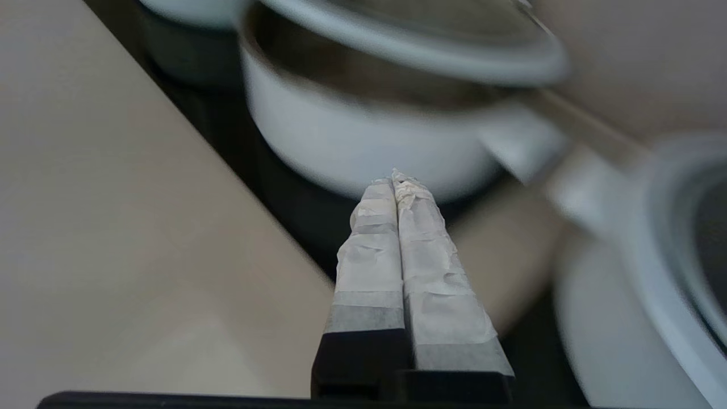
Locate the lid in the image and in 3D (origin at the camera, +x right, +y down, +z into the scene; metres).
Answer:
[409, 40], at (0.031, -0.117, 0.257)

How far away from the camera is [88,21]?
1.734 feet

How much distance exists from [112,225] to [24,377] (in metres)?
0.120

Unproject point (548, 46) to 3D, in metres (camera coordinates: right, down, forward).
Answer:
(0.176, -0.154, 0.349)

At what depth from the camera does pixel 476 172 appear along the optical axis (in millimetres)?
373

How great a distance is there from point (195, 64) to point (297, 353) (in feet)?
1.342

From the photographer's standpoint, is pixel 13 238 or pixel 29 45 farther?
pixel 29 45

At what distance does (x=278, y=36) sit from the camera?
1.435ft

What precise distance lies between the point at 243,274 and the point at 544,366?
0.825ft

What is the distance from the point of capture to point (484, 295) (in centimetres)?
31.6

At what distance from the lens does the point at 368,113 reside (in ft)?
0.937

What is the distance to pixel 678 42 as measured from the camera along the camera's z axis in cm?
40.9

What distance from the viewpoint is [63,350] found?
0.253 m

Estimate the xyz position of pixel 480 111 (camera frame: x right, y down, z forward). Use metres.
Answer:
(0.097, -0.080, 0.308)

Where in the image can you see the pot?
[363,148]

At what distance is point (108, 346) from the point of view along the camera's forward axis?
260mm

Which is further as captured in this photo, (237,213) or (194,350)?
(237,213)

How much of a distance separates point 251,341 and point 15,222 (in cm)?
22.4
